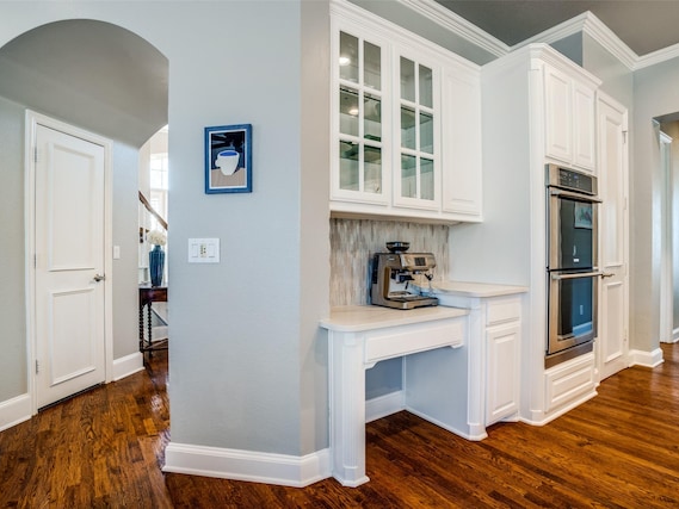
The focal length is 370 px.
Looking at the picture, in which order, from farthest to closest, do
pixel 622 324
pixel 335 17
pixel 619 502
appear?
pixel 622 324 → pixel 335 17 → pixel 619 502

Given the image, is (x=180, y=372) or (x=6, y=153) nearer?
(x=180, y=372)

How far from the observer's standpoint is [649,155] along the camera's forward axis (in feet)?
11.3

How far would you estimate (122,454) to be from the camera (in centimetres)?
199

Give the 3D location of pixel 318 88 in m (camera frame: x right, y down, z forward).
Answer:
(-0.10, -0.79, 1.78)

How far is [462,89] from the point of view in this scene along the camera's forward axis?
8.19 feet

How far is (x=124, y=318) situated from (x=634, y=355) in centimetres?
467

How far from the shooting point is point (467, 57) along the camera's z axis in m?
2.96

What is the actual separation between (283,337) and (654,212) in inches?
146

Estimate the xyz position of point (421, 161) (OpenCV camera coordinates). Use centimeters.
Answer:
(52, -58, 233)

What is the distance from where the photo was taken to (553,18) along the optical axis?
9.44 feet

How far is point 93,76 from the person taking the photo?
7.49 feet

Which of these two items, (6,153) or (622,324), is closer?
(6,153)

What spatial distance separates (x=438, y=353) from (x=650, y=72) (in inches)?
137

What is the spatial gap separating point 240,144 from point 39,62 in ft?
4.69

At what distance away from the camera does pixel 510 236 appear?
96.4 inches

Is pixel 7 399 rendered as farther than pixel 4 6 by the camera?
Yes

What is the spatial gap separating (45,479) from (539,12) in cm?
424

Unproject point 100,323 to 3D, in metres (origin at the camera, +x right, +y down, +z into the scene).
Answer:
(-1.93, 0.56, 3.02)

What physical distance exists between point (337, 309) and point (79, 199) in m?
2.18

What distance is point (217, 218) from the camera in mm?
1777

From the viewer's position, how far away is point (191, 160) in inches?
70.5

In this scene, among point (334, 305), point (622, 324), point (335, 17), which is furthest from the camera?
point (622, 324)
